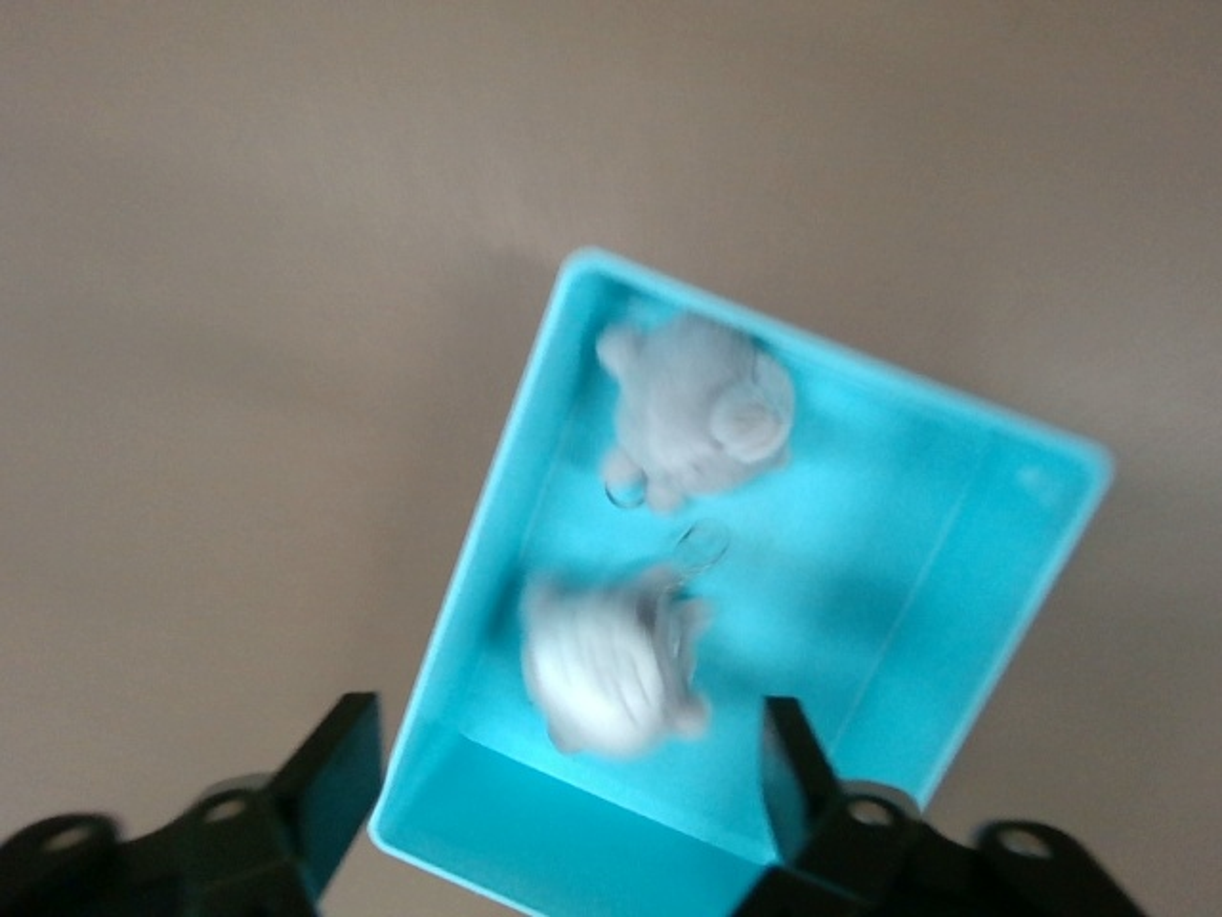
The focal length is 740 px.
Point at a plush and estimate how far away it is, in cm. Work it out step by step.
Pixel: (707, 400)
Edge pixels: (614, 416), (794, 408)
Size in the image = √((794 - 614)² + (416 - 408)²) = 180 px
Physical size ≈ 9.0 cm
Depth = focal length · physical size / size in the image = 740 · 9.0 / 180 = 37.0 cm
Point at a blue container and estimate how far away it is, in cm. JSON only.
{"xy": [881, 583], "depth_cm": 41.6}
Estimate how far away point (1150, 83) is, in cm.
34.9
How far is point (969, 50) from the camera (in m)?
0.355
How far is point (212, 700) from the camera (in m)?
0.488
